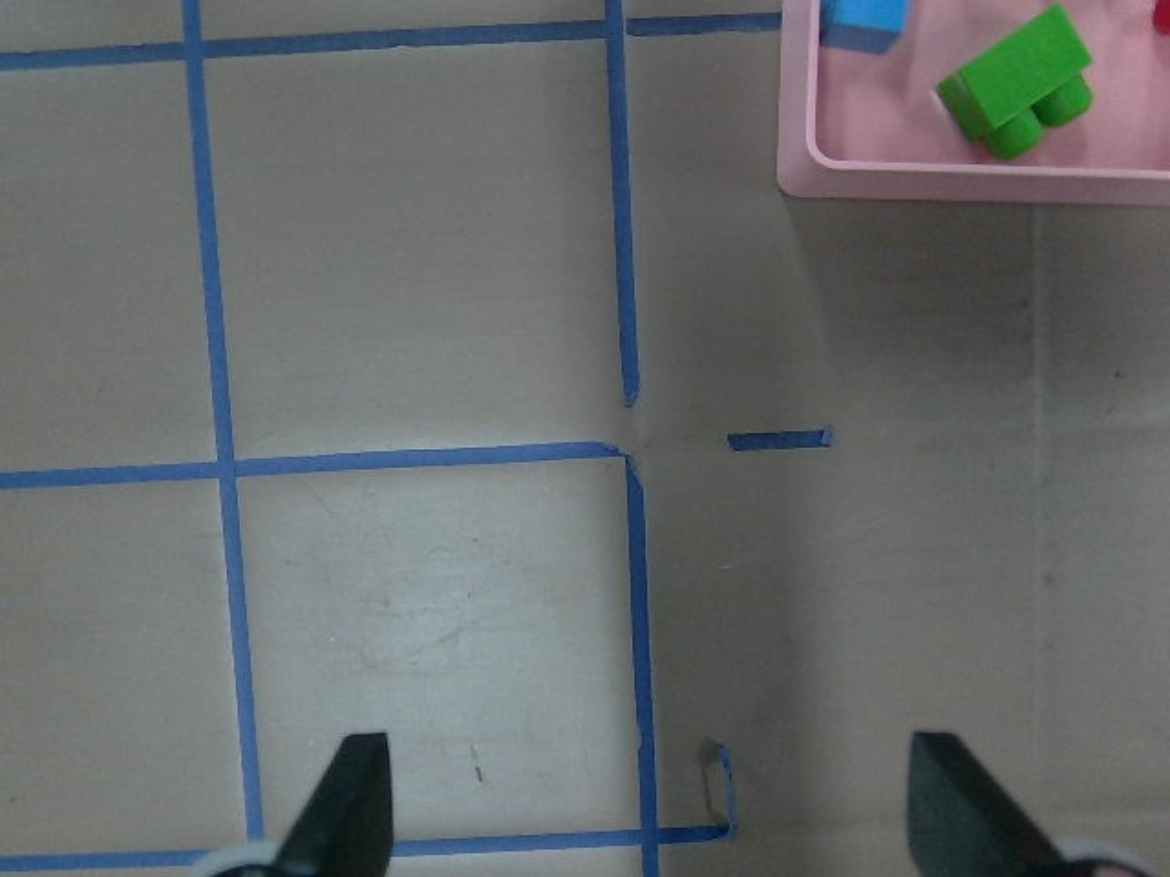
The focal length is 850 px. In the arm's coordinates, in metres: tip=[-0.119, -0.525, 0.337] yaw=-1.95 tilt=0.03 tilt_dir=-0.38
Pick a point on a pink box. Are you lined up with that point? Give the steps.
Pink box: at (867, 132)
Where the gripper would land: (611, 497)
Error right in the picture ≈ 0.147 m
Error up in the picture ≈ 0.208 m
Picture right, in the arm's axes = (cos(yaw), sin(yaw)) = (cos(-1.95), sin(-1.95)) = (-0.370, -0.929)
Picture up, in the arm's axes = (-sin(yaw), cos(yaw)) = (0.929, -0.370)
Move = error right * picture right + error up * picture up = 0.147 * (-0.370, -0.929) + 0.208 * (0.929, -0.370) = (0.139, -0.214) m
Goal = tip + move = (-0.119, -0.525) + (0.139, -0.214) = (0.020, -0.739) m
Length of the move = sqrt(0.139^2 + (-0.214)^2) = 0.255 m
Lined up (within 0.02 m)? 0.255 >= 0.02, so no
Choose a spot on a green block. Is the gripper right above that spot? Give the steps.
Green block: at (1021, 86)
Where the gripper would land: (611, 497)
Error right in the picture ≈ 0.219 m
Error up in the picture ≈ 0.223 m
Picture right, in the arm's axes = (cos(yaw), sin(yaw)) = (cos(-1.95), sin(-1.95)) = (-0.370, -0.929)
Picture up, in the arm's axes = (-sin(yaw), cos(yaw)) = (0.929, -0.370)
Move = error right * picture right + error up * picture up = 0.219 * (-0.370, -0.929) + 0.223 * (0.929, -0.370) = (0.126, -0.286) m
Goal = tip + move = (-0.119, -0.525) + (0.126, -0.286) = (0.007, -0.811) m
Length of the move = sqrt(0.126^2 + (-0.286)^2) = 0.313 m
Lined up (within 0.02 m)? 0.313 >= 0.02, so no
